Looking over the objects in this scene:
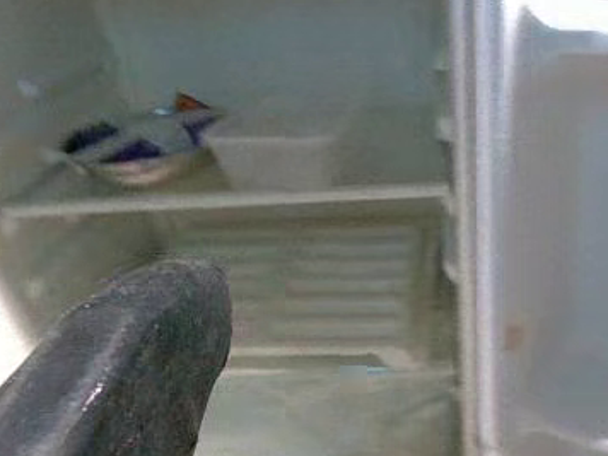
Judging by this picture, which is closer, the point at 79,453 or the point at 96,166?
the point at 79,453

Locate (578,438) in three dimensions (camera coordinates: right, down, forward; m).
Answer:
(0.142, 0.110, 0.340)

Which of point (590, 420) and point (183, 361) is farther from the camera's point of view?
point (590, 420)

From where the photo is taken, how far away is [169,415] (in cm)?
8.0

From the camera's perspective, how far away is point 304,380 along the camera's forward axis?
2.080 feet

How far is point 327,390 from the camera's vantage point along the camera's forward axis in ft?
2.10

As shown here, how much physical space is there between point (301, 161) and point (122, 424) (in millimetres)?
490

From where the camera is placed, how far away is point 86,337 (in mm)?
73

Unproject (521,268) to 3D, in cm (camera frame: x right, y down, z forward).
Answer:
(10.2, 1.9, 31.2)

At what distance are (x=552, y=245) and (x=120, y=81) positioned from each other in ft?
2.06

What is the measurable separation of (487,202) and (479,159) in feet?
0.06

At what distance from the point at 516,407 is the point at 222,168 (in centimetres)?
32.5

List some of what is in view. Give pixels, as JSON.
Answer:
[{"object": "small clear tub", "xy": [284, 154]}]

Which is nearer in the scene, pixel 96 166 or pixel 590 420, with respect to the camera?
pixel 590 420

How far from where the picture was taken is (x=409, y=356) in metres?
0.60

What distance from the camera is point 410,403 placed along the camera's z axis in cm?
63.1

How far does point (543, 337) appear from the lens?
1.081ft

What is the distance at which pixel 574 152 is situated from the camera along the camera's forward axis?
0.921 ft
